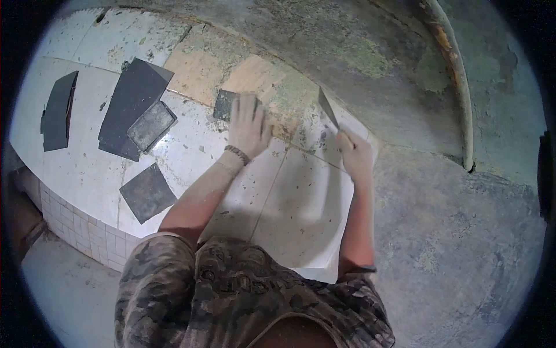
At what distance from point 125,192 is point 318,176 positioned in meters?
0.575

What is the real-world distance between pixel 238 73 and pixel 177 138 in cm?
22.1

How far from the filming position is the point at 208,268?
0.223 metres

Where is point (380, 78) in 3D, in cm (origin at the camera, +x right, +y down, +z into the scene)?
(22.4, -21.7, 30.4)

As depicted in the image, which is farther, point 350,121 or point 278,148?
point 350,121

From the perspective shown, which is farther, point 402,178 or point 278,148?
point 402,178

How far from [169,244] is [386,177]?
0.711 meters

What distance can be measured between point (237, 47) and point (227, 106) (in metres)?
0.170

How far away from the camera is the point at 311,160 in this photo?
0.537 metres

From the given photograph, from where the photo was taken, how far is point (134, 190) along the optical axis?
34.7 cm

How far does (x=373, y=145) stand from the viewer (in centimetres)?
65.5

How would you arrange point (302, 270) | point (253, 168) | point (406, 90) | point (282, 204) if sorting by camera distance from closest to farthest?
point (406, 90), point (253, 168), point (282, 204), point (302, 270)

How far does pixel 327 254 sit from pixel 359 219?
44.3 centimetres

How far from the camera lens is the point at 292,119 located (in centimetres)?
47.8

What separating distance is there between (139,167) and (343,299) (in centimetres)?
52.7

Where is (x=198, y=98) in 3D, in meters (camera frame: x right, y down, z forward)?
(-0.196, -0.188, 0.368)

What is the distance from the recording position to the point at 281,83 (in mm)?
438

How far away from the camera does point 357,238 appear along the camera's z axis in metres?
0.327

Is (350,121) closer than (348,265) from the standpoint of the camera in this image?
No

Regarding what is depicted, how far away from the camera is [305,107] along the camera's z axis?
1.594ft

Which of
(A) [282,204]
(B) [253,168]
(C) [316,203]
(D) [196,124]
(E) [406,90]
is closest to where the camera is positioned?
(E) [406,90]

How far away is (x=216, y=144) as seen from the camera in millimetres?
414

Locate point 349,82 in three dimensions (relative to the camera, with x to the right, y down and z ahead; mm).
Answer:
(179, -241, 386)
